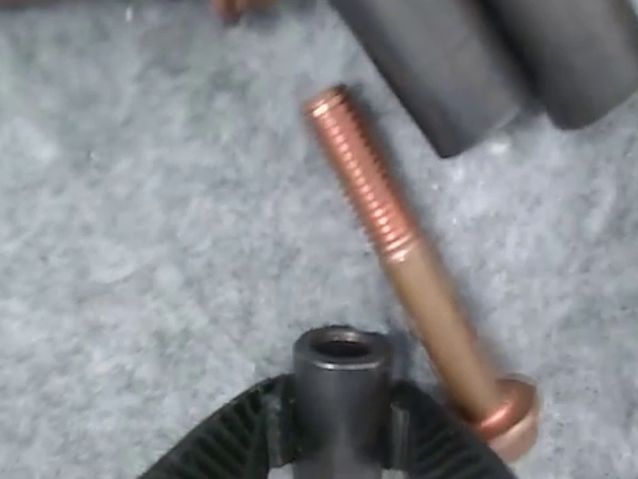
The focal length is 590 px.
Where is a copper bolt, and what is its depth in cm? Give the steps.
Position in the image: (416, 263)
Opposite edges: (309, 103), (528, 449)
Apparent size = √((528 - 309)² + (449 - 103)²) = 409 px
Real size ≈ 7.6 cm
Distance = focal length × real size / apparent size = 590 × 7.6 / 409 = 11.0 cm
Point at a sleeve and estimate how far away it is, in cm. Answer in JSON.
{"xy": [341, 428], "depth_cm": 10.5}
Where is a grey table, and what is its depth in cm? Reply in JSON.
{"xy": [92, 219], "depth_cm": 10.5}
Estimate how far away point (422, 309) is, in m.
0.106
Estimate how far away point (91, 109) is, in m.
0.100
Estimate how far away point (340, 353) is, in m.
0.111
